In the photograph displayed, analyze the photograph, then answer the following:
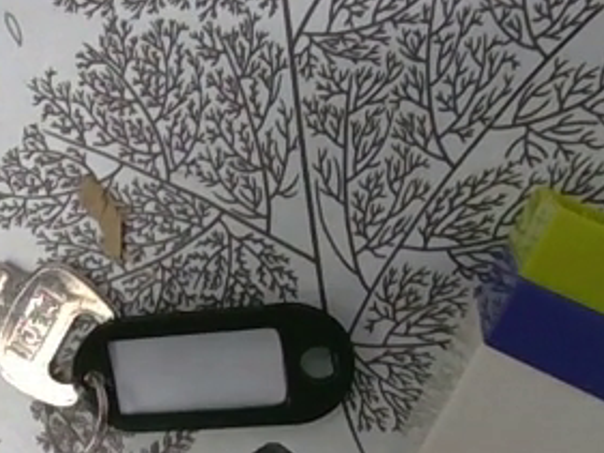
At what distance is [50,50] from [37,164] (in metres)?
0.020

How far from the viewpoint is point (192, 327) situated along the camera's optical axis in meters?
0.156

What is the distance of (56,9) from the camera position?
6.27 inches

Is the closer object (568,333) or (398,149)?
(568,333)

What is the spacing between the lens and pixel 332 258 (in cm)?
15.8

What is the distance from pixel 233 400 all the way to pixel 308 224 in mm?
33

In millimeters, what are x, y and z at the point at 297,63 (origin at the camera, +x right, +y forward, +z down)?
(-2, 155, -26)

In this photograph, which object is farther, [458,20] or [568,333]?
[458,20]

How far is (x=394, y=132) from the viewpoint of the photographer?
15.4 centimetres

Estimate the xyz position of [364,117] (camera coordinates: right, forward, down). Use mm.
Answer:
(9, 155, -17)

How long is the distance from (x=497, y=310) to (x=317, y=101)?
0.047m

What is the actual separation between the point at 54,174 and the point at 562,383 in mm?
90

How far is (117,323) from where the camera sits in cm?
15.8

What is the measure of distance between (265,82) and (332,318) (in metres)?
0.040

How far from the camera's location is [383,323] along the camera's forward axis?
0.518 ft

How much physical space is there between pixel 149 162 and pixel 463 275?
0.180ft

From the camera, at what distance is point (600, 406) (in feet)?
0.404

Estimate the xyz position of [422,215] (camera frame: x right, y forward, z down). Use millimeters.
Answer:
(18, 155, -1)

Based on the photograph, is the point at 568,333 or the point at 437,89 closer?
the point at 568,333

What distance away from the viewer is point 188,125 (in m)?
0.159

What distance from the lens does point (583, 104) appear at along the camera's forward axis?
150 millimetres
